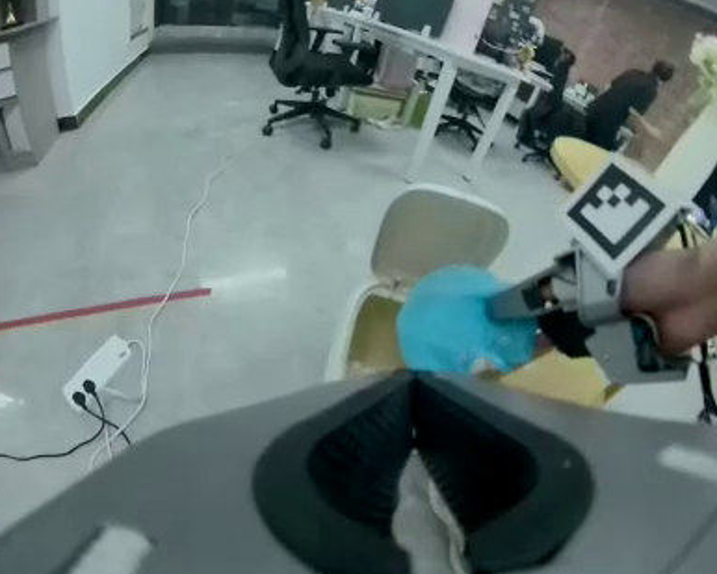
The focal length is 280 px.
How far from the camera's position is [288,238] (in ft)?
3.527

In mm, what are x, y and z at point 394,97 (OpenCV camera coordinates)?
(247, -1486, 1866)

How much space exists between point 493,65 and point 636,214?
1.371 meters

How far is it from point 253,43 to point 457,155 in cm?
336.7

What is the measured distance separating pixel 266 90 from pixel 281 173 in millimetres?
1376

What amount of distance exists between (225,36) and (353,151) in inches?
127.05

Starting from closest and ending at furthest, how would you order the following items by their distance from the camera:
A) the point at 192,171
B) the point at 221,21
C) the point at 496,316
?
the point at 496,316 → the point at 192,171 → the point at 221,21

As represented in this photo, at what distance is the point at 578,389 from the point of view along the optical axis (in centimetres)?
55.0

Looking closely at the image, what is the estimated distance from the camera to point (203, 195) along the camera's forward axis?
1.122m

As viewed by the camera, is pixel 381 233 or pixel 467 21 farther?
pixel 467 21

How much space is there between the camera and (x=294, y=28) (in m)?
1.097

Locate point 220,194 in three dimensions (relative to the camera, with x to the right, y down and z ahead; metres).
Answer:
(-0.619, -0.384, 1.148)

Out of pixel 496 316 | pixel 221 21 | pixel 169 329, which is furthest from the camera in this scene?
pixel 221 21

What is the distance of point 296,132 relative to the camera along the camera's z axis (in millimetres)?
1618

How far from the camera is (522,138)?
2639 mm

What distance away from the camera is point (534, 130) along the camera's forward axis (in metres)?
2.522

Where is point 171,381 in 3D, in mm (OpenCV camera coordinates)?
(-496, 263, 700)

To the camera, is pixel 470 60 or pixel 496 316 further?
pixel 470 60

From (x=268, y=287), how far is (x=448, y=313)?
29.79 inches

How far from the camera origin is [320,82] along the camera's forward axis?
4.317 ft

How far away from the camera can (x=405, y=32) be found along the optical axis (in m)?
1.094

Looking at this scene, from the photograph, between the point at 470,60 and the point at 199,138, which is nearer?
the point at 470,60

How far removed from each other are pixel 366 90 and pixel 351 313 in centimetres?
201.5
